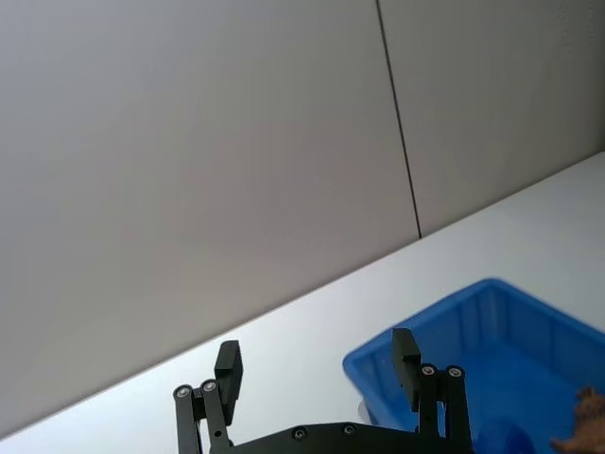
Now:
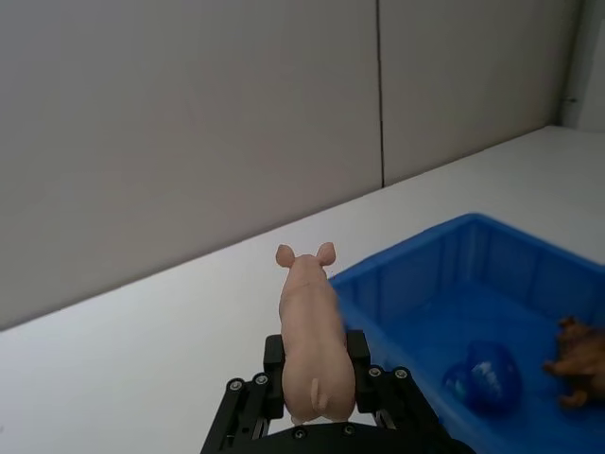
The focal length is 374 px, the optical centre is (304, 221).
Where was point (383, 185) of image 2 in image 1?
[420, 236]
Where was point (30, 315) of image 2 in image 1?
[119, 376]
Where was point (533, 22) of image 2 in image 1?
[563, 58]
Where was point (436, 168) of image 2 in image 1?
[476, 212]
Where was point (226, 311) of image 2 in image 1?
[272, 373]
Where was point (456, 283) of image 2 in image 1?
[482, 344]
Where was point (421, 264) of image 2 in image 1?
[438, 332]
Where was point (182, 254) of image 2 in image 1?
[237, 317]
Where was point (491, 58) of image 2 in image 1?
[520, 100]
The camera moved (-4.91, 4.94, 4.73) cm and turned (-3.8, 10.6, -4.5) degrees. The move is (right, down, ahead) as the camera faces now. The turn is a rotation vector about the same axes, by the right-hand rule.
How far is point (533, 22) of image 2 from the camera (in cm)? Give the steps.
Match in image 1: (563, 58)
Lens distortion: small
Corrected for the turn = (563, 58) rotated by (3.8, -10.6, 4.5) degrees = (488, 63)
Shift in x = 488 - 533 = -45 px
Pixels from centre = 488 - 304 = 184 px
Depth = (focal length × move right - pixels from centre × move ahead) / shift = (374 × (-4.91) - 184 × 4.73) / (-45) = (-1836.34 - 870.32) / (-45) = -2706.66 / (-45) = 60.1 cm
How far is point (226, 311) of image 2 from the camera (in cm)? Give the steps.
Match in image 1: (272, 373)
Lens distortion: small
Corrected for the turn = (272, 373) rotated by (3.8, -10.6, 4.5) degrees = (191, 344)
Shift in x = 191 - 226 = -35 px
Pixels from centre = 191 - 304 = -113 px
Depth = (focal length × move right - pixels from centre × move ahead) / shift = (374 × (-4.91) - (-113) × 4.73) / (-35) = (-1836.34 - (-534.49)) / (-35) = -1301.85 / (-35) = 37.2 cm
